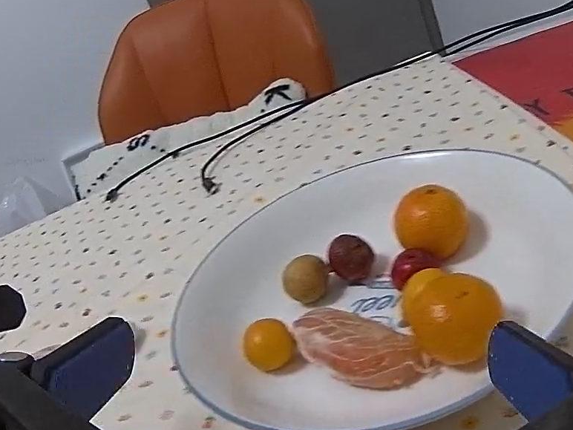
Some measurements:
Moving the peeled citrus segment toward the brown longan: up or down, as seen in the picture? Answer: up
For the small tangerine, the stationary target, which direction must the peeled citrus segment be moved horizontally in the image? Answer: left
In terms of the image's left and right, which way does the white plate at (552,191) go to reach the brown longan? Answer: left
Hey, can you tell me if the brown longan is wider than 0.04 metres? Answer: no
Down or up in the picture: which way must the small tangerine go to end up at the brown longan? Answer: up
